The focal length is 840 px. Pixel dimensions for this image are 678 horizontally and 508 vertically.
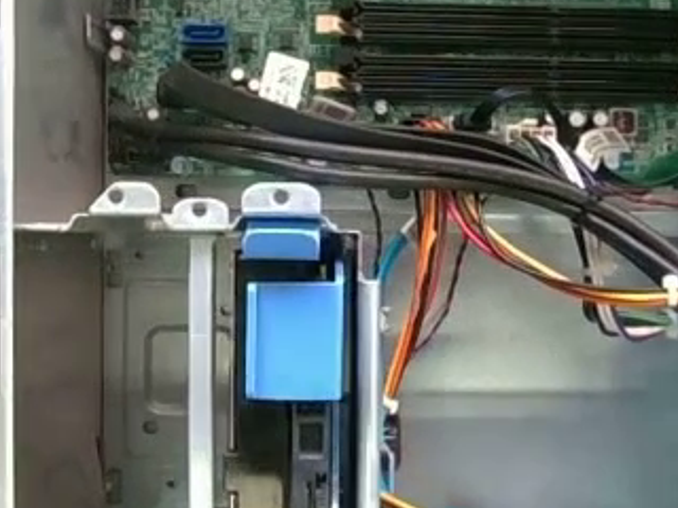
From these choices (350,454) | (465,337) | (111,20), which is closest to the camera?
(350,454)

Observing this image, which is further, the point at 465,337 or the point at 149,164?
the point at 465,337

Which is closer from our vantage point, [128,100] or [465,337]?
[128,100]

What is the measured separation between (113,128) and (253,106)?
0.266ft

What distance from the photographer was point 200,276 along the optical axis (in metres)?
0.192

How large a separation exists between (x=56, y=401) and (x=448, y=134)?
156 mm

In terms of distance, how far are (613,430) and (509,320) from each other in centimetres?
6.5

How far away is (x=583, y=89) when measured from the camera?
0.322 metres

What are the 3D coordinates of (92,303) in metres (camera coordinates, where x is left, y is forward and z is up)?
(0.095, 0.327, -0.019)

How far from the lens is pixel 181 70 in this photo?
0.269 meters

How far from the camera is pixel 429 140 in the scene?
26.3 centimetres

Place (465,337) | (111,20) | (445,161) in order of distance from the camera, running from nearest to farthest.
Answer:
(445,161)
(111,20)
(465,337)

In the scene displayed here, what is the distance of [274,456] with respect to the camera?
193mm

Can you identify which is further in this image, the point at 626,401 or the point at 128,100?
the point at 626,401

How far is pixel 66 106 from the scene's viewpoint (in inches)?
11.41

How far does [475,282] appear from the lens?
34.8cm

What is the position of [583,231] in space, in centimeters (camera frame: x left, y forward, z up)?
(-8.2, 27.8, 0.8)

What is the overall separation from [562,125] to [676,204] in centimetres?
6.2

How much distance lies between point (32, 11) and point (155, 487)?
19.0 cm

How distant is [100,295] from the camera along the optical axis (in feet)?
1.105

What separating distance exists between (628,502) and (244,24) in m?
0.253

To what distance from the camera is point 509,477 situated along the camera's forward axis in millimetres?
349

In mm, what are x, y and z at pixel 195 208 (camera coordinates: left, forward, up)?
(32, 190, 10)
